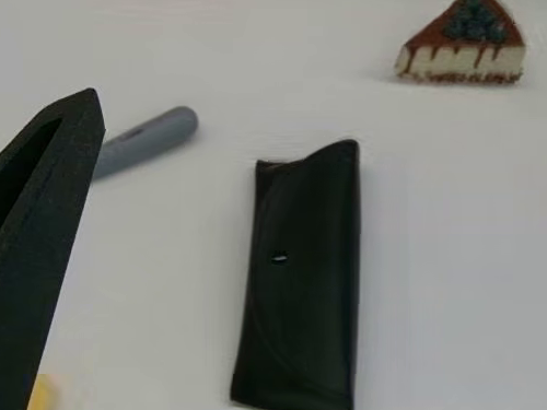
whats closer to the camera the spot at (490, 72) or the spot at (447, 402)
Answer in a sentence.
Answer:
Of the spot at (447, 402) and the spot at (490, 72), the one nearer the lens is the spot at (447, 402).
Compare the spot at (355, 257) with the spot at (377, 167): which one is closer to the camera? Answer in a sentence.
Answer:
Depth-wise, of the spot at (355, 257) and the spot at (377, 167), the nearer is the spot at (355, 257).
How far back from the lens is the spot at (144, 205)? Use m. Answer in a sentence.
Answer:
The camera is separated from the spot at (144, 205) by 0.488 meters.
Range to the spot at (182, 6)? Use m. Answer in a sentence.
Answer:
The spot at (182, 6) sits 0.584 meters from the camera.
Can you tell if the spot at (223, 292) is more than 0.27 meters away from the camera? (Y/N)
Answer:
Y
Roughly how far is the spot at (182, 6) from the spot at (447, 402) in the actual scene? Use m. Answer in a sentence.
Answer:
The spot at (447, 402) lies at a distance from the spot at (182, 6) of about 0.372 meters.
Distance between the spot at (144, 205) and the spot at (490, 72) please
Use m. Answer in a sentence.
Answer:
The real-world distance between the spot at (144, 205) and the spot at (490, 72) is approximately 0.284 meters.
